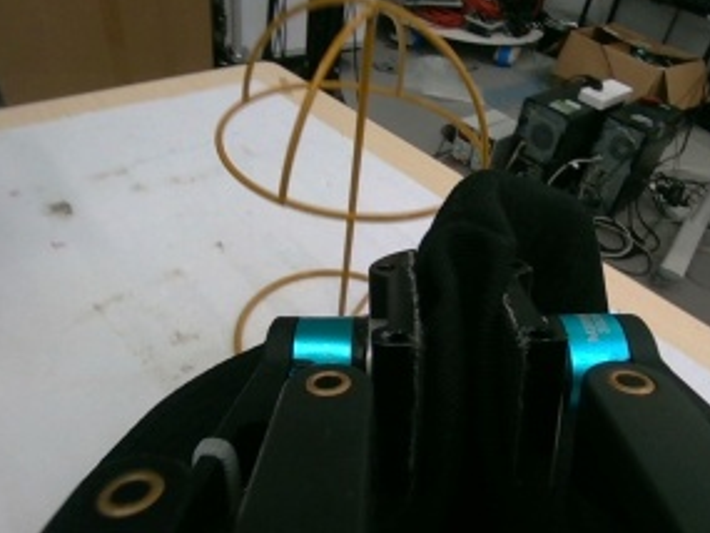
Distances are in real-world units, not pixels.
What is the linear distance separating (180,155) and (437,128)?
1797 millimetres

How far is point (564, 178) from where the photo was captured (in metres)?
1.765

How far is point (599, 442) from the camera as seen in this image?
0.206ft

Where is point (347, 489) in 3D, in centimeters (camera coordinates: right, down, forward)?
(-0.1, 2.1, 5.1)

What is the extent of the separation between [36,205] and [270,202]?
218 mm

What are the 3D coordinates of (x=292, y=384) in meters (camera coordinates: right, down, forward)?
(-0.008, 0.015, 0.068)

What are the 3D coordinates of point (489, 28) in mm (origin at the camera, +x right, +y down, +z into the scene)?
(720, -1270, 2862)

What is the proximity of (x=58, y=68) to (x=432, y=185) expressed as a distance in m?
1.807

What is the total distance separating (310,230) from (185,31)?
6.108 ft

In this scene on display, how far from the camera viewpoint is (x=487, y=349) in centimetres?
9.1

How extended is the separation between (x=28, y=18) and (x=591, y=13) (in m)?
2.797

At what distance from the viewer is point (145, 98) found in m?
0.744

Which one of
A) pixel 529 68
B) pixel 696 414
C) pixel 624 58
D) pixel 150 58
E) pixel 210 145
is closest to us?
pixel 696 414

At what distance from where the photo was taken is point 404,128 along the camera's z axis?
2.241 metres

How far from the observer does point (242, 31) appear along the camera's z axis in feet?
7.093

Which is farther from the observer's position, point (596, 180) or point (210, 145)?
point (596, 180)

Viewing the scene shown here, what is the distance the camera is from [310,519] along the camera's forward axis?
4.8 centimetres

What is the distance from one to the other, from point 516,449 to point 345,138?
652mm

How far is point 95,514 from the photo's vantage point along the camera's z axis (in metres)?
0.052

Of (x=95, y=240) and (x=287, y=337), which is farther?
(x=95, y=240)

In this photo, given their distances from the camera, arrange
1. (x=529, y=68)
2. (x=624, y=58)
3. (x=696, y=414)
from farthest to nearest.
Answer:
(x=529, y=68) → (x=624, y=58) → (x=696, y=414)

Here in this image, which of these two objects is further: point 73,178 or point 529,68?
point 529,68

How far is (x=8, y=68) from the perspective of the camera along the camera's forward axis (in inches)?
73.42
